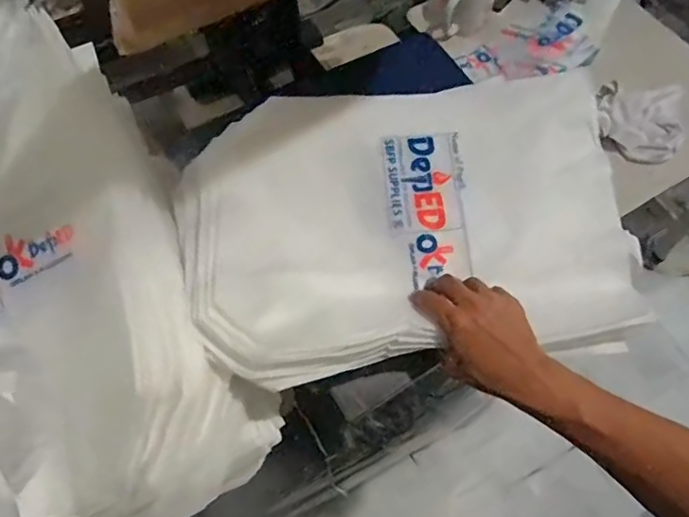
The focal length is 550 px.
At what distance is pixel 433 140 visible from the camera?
0.648 meters

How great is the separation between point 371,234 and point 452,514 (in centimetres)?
92.9

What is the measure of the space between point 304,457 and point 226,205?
32.34 inches

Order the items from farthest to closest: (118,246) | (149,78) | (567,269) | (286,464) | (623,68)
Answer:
(286,464)
(623,68)
(149,78)
(567,269)
(118,246)

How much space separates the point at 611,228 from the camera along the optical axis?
0.588 meters

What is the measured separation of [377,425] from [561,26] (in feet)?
2.679

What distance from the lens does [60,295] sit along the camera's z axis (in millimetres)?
513

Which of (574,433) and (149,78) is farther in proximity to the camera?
(149,78)

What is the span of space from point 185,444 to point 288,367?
0.367ft

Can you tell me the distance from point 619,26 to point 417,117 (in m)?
0.600

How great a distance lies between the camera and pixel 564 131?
2.031ft

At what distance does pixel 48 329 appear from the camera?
1.664 ft

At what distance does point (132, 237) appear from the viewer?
0.530 metres

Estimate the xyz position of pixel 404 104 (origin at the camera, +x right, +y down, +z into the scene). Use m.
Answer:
(0.074, -0.187, 0.659)

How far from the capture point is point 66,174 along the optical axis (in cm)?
54.2

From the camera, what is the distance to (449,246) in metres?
0.608

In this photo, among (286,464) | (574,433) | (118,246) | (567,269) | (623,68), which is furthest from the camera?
(286,464)

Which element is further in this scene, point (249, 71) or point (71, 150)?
point (249, 71)

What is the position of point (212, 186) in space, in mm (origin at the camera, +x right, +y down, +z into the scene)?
(-147, -81, 628)

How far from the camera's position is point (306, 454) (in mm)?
1253

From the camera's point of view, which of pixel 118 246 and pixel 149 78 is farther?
pixel 149 78

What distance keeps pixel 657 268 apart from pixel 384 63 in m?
1.137

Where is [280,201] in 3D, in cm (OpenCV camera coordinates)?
(-7.0, -6.4, 61.5)
